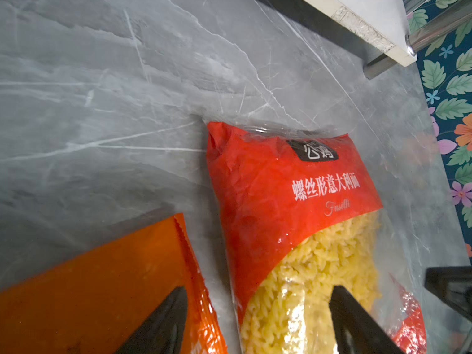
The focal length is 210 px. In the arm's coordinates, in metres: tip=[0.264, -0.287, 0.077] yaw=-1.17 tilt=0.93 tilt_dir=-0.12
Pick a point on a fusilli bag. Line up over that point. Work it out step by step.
Fusilli bag: at (301, 206)
Going straight down, the gripper lands at: (206, 282)
Error right in the picture ≈ 0.045 m
Error up in the picture ≈ 0.047 m
Picture right, in the arm's axes = (cos(yaw), sin(yaw)) = (cos(-1.17), sin(-1.17)) = (0.390, -0.921)
Picture up, in the arm's axes = (-sin(yaw), cos(yaw)) = (0.921, 0.390)
Move = error right × picture right + error up × picture up = 0.045 × (0.390, -0.921) + 0.047 × (0.921, 0.390) = (0.061, -0.023) m
New position = tip + move = (0.264, -0.287) + (0.061, -0.023) = (0.325, -0.310) m
Distance to move = √(0.061² + (-0.023)²) = 0.065 m
Lined up to begin with (within 0.02 m)? 0.065 ≥ 0.02, so no
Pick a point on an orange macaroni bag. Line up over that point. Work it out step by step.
Orange macaroni bag: at (72, 316)
Going straight down, the gripper lands at: (206, 282)
Error right in the picture ≈ -0.068 m
Error up in the picture ≈ -0.005 m
Picture right, in the arm's axes = (cos(yaw), sin(yaw)) = (cos(-1.17), sin(-1.17)) = (0.390, -0.921)
Picture up, in the arm's axes = (-sin(yaw), cos(yaw)) = (0.921, 0.390)
Move = error right × picture right + error up × picture up = -0.068 × (0.390, -0.921) + (-0.005) × (0.921, 0.390) = (-0.031, 0.061) m
New position = tip + move = (0.264, -0.287) + (-0.031, 0.061) = (0.233, -0.226) m
Distance to move = √((-0.031)² + 0.061²) = 0.068 m
Lined up to begin with (within 0.02 m)? 0.068 ≥ 0.02, so no
